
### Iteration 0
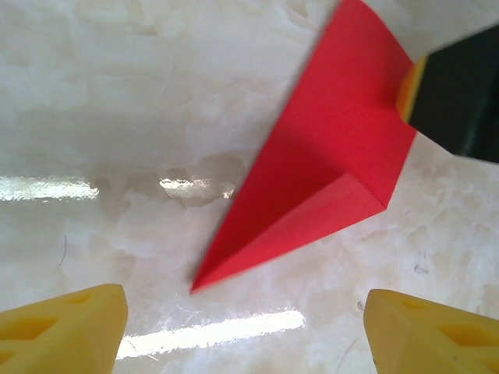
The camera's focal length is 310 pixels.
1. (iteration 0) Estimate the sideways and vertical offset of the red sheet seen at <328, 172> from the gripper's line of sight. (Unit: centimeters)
4.8 cm right; 0.1 cm up

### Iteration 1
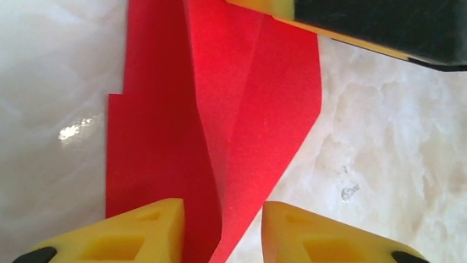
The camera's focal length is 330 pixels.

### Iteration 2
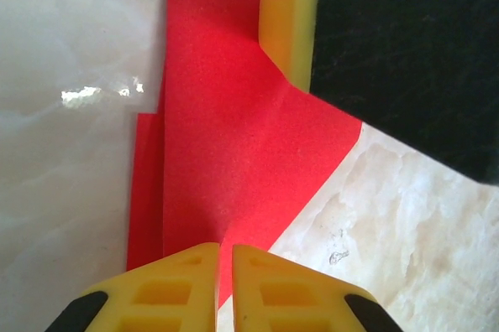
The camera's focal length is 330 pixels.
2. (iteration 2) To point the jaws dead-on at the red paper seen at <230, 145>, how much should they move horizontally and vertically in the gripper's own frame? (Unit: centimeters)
0.1 cm right; 2.3 cm up

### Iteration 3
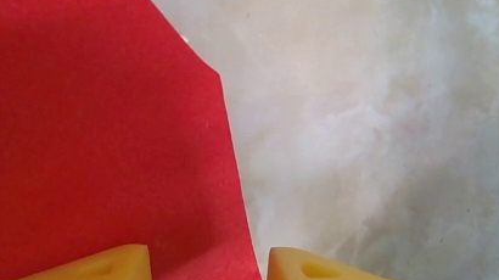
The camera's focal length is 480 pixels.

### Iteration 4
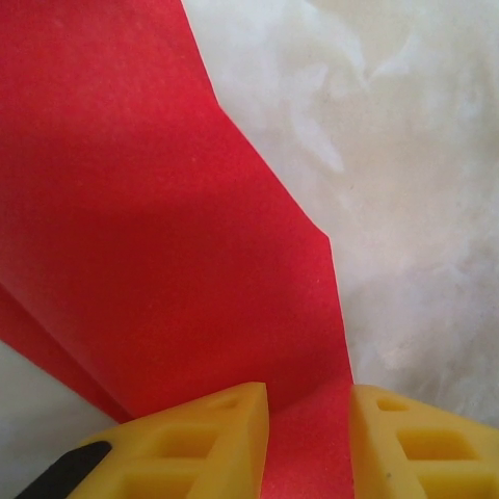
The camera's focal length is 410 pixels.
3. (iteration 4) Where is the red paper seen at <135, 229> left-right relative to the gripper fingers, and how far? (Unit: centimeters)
3.2 cm left
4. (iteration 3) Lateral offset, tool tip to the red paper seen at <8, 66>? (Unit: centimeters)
3.3 cm left
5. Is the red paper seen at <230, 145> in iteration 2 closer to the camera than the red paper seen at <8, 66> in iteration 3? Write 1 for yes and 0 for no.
0
